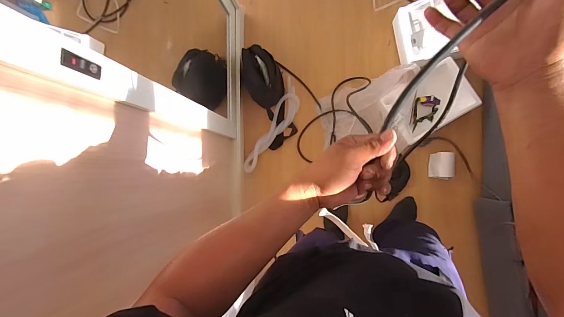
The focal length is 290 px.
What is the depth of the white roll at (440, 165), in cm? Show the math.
Endpoints: (442, 151), (442, 179)
Physical size ≈ 11.8 cm
Apparent size = 179 − 151 = 28 px
Depth = focal length × physical size / apparent size = 290 × 11.8 / 28 = 122.2 cm
